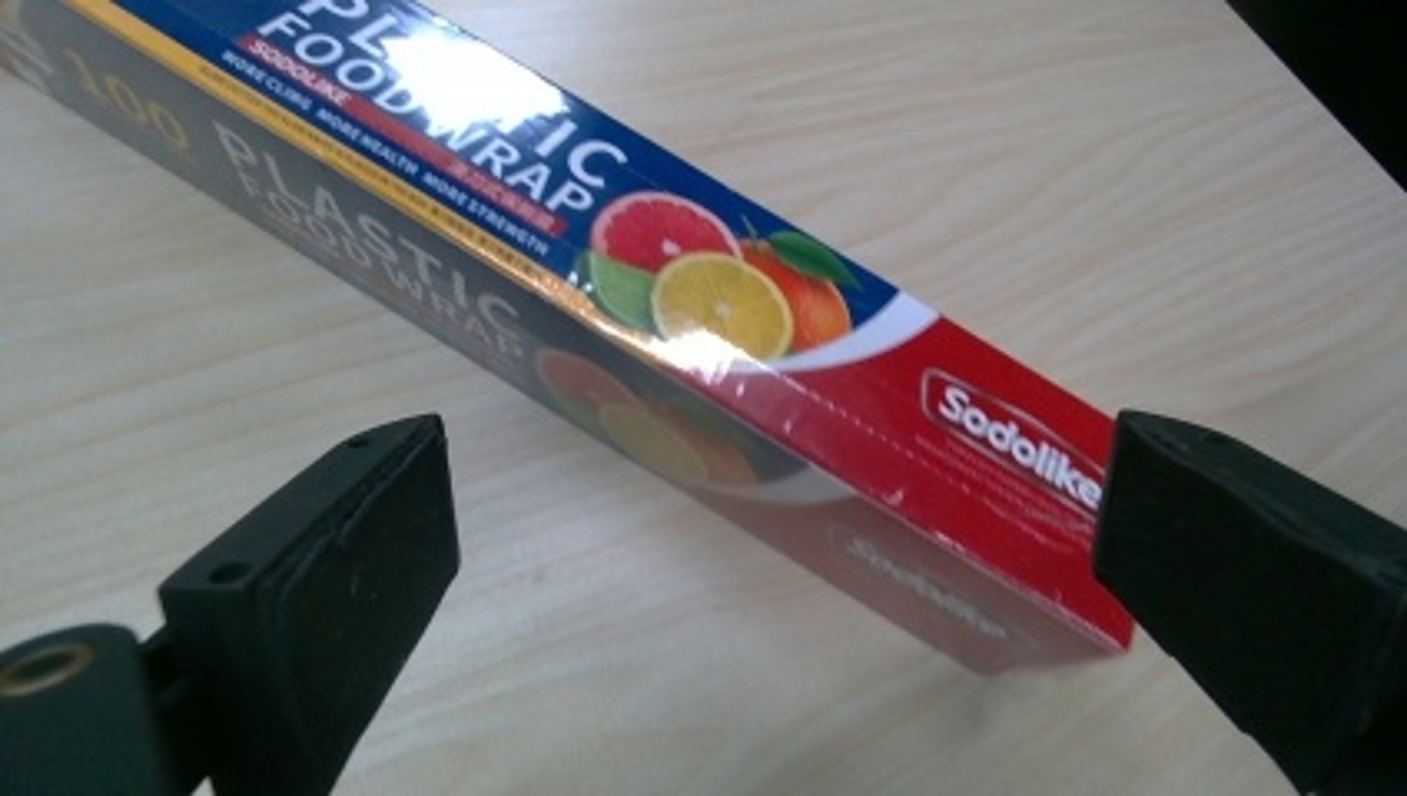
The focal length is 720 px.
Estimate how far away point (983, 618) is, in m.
0.161
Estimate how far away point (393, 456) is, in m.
0.083
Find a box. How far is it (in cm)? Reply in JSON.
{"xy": [804, 396], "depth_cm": 15.1}
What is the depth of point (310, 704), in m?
0.063
